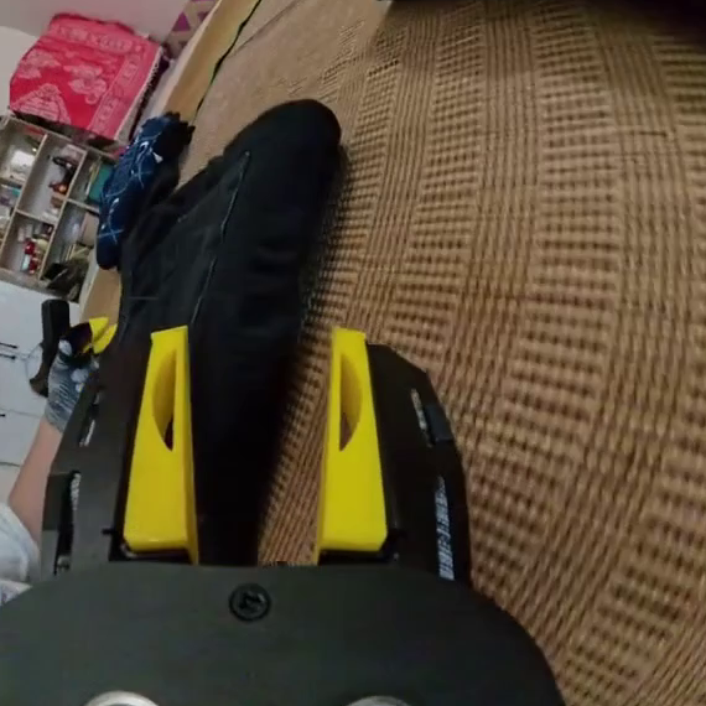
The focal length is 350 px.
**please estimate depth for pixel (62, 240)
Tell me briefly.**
Maybe 2.17 m.

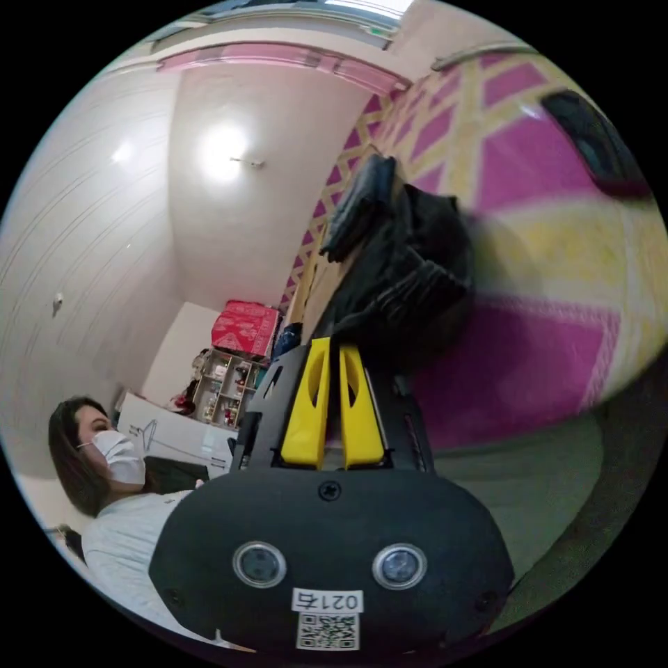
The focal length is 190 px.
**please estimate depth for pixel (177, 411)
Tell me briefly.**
Maybe 2.33 m.

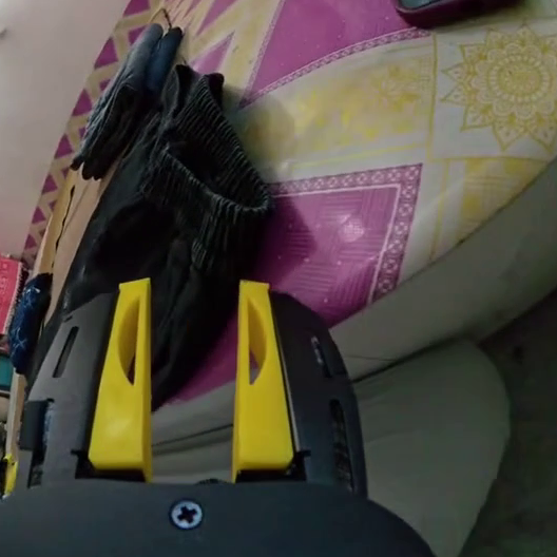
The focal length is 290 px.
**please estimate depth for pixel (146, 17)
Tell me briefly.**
Maybe 1.47 m.

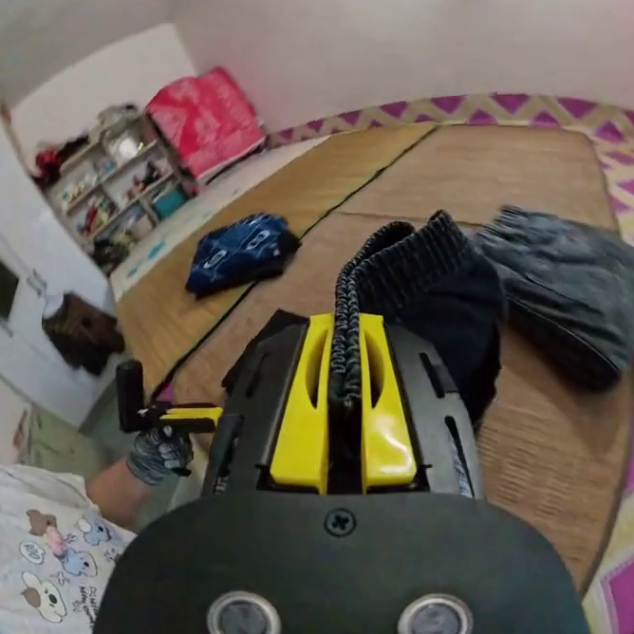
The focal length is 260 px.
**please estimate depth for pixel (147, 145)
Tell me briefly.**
Maybe 2.26 m.

